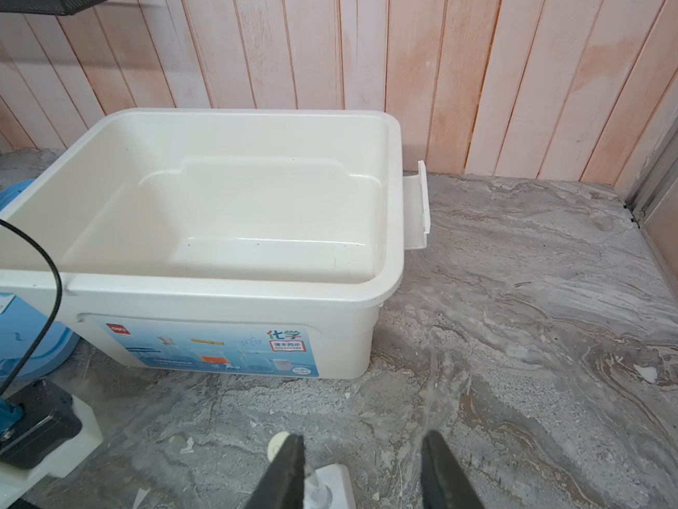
- Ignoring left-right and up-down, how far ahead of the fingers along the gripper's pointing direction is the rack located at (335, 491) (centimeters)? A rough figure will do.
- 10 cm.
- State whether the rack located at (335, 491) appears left or right of the gripper.
- Left.
